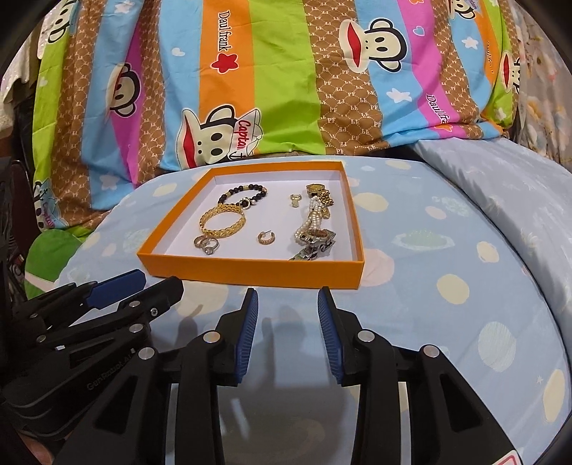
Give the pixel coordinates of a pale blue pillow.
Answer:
[501, 186]

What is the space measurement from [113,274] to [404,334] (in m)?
0.311

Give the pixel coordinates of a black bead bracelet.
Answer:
(243, 193)

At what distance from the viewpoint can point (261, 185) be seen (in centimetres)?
33.4

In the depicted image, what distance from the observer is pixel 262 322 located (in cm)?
15.8

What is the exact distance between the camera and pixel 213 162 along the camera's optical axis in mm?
463

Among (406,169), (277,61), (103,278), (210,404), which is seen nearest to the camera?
(210,404)

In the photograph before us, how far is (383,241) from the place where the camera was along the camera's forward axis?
0.213m

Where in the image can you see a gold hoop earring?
(266, 238)

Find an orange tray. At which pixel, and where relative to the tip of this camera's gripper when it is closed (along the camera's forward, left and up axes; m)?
(250, 274), offset (0.046, 0.030, 0.010)

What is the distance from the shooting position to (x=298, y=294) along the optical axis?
0.175 meters

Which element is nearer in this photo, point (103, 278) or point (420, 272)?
point (420, 272)

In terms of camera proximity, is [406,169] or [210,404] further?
[406,169]

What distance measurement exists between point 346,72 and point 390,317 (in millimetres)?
557

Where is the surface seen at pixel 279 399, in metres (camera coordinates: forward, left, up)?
(0.112, 0.005, -0.099)

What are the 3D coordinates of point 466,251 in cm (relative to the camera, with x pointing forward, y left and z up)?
(18.4, -19.5, -1.2)

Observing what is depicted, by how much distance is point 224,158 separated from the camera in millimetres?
457

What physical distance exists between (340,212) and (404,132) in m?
0.330

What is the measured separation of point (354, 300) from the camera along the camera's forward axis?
0.540 feet

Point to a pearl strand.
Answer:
[311,222]

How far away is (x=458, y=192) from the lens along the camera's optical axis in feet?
0.917

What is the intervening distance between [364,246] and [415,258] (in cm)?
5.4

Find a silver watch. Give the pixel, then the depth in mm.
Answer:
(316,243), 195 mm
